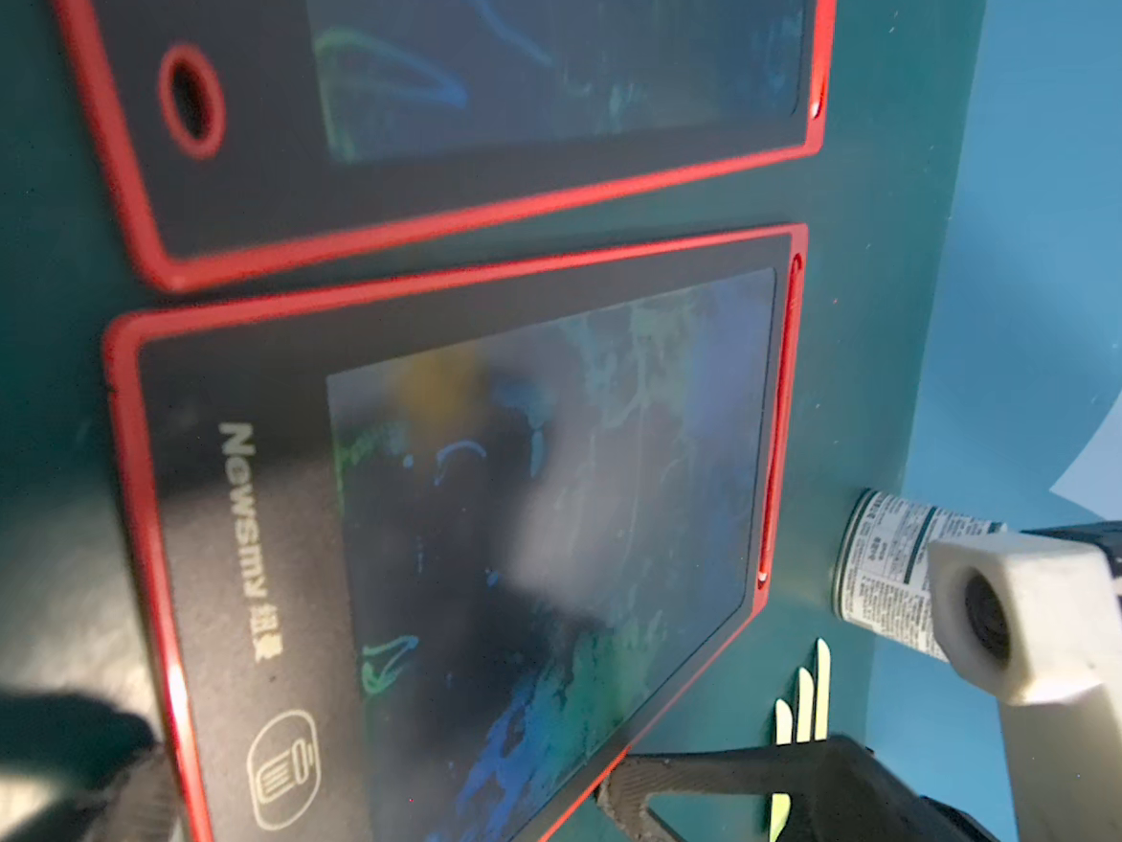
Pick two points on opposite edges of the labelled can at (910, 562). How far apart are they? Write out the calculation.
Physical size ≈ 6.8 cm
Edges: (880, 635), (935, 505)
Size in the image = √((935 - 880)² + (635 - 505)²) = 141 px
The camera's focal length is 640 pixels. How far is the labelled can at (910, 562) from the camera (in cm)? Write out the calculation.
Distance = focal length · physical size / size in the image = 640 · 6.8 / 141 = 30.9 cm
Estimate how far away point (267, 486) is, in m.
0.10
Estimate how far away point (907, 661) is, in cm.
47.5
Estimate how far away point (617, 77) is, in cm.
13.8
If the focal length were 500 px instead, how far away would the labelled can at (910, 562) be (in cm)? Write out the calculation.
Distance = focal length · physical size / size in the image = 500 · 6.8 / 141 = 24.1 cm
